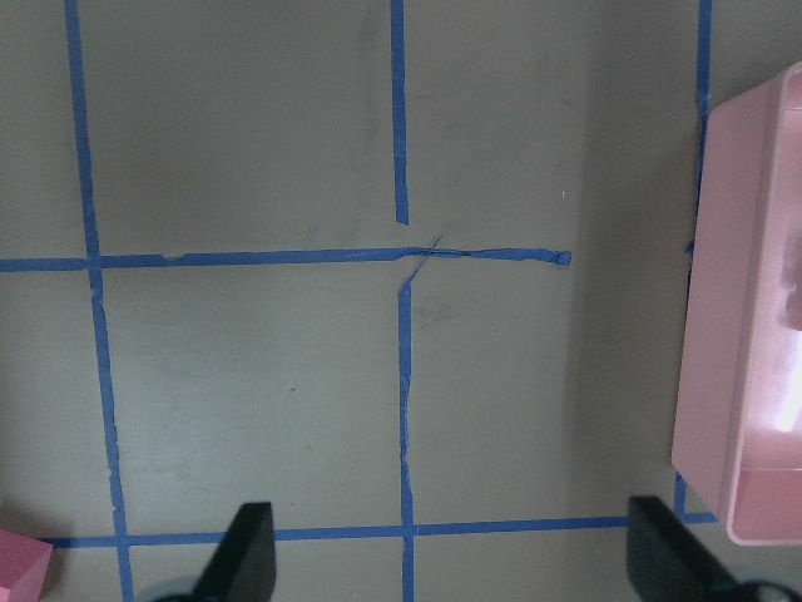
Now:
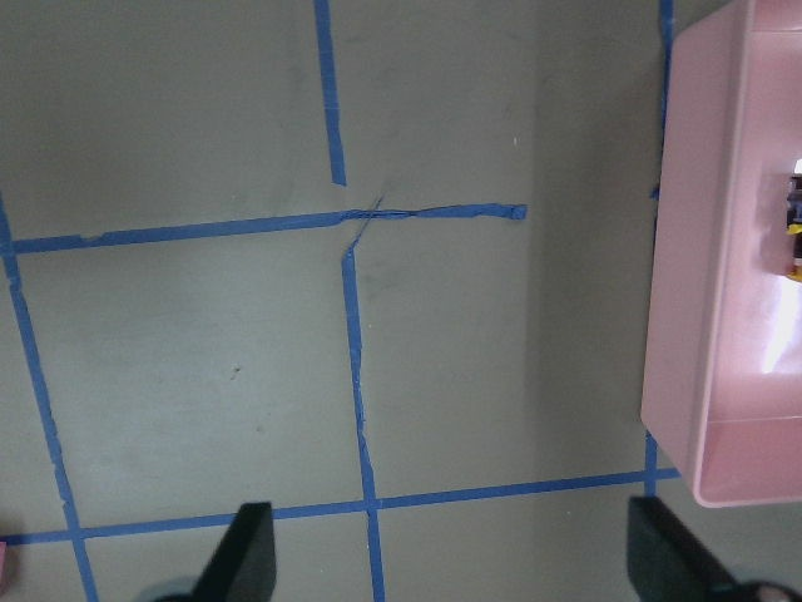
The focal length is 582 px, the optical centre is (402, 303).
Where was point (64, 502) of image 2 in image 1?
[115, 508]
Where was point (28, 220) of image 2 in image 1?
[116, 237]
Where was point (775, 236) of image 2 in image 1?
[799, 295]
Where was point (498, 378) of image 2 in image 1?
[536, 413]
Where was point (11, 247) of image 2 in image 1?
[98, 262]
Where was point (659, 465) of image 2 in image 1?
[688, 509]
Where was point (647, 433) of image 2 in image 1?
[677, 475]
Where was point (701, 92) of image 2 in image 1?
[736, 158]
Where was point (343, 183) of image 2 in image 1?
[406, 223]
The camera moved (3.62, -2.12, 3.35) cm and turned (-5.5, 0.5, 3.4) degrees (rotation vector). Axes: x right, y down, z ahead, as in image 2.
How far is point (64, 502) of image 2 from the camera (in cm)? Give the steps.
Same point in image 1: (115, 508)
Lens distortion: small
Corrected for the turn = (115, 508) rotated by (5.5, -0.5, -3.4) degrees = (128, 464)
Shift in x = 128 - 64 = 64 px
Pixels from centre = 128 - 402 = -274 px
Depth = (focal length * move right - pixels from centre * move ahead) / shift = (582 * 3.62 - (-274) * 3.35) / 64 = (2106.84 - (-917.9)) / 64 = 3024.74 / 64 = 47.3 cm
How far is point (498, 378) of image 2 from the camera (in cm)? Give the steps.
Same point in image 1: (536, 413)
Lens distortion: small
Corrected for the turn = (536, 413) rotated by (5.5, -0.5, -3.4) degrees = (534, 348)
Shift in x = 534 - 498 = 36 px
Pixels from centre = 534 - 402 = 132 px
Depth = (focal length * move right - pixels from centre * move ahead) / shift = (582 * 3.62 - 132 * 3.35) / 36 = (2106.84 - 442.2) / 36 = 1664.64 / 36 = 46.2 cm
